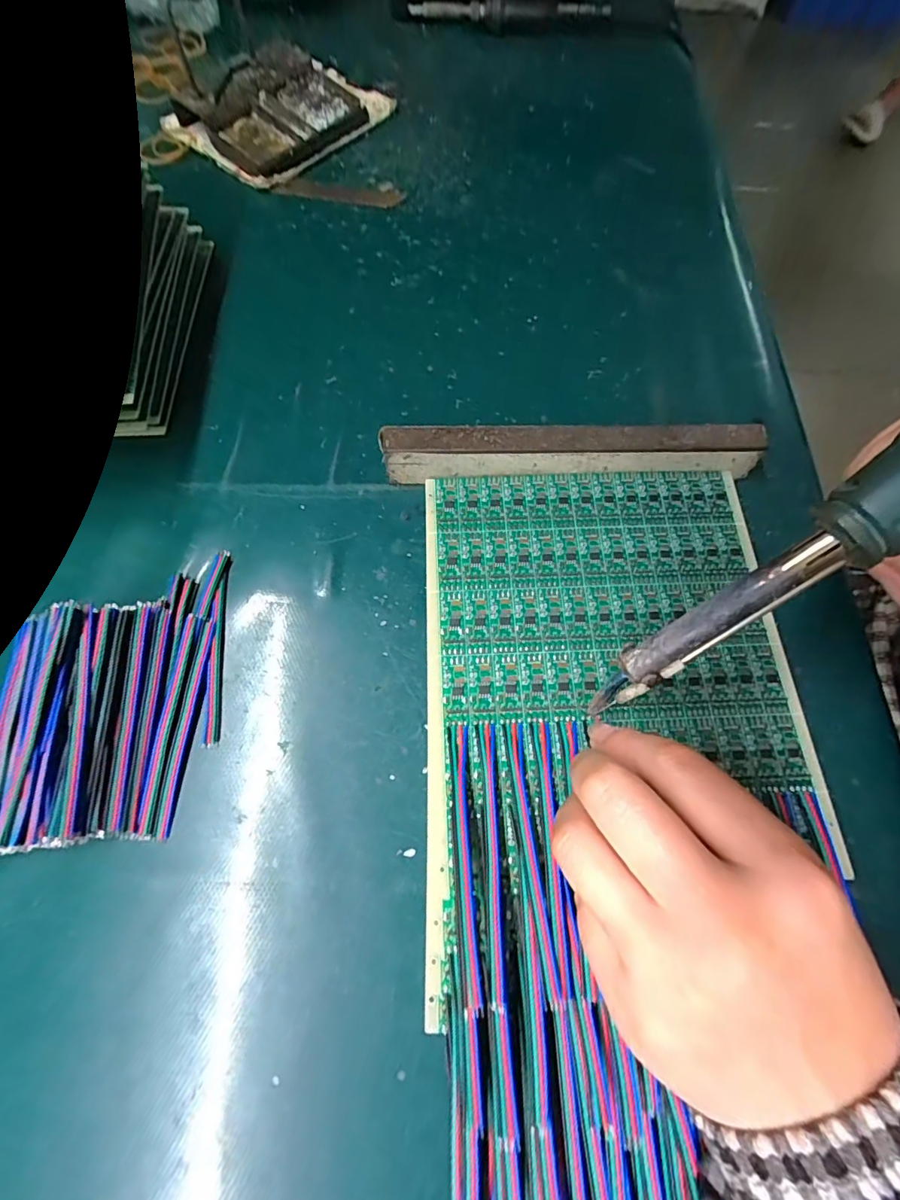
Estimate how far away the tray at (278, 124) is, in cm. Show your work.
Endpoints: (161, 127), (396, 104)
Real size ≈ 18.7 cm
Apparent size = √((396 − 161)² + (127 − 104)²) = 236 px
Focal length ≈ 480 px
Distance from the camera = focal length × real size / apparent size = 480 × 18.7 / 236 = 38.0 cm
